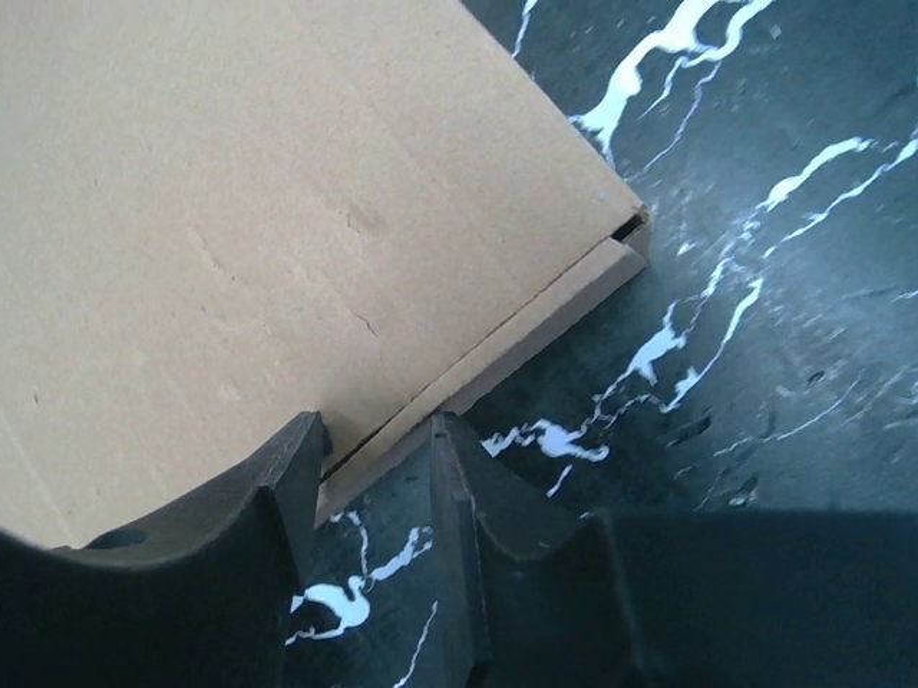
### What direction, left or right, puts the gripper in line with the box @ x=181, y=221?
left

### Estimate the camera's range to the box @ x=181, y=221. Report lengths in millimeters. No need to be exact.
168 mm

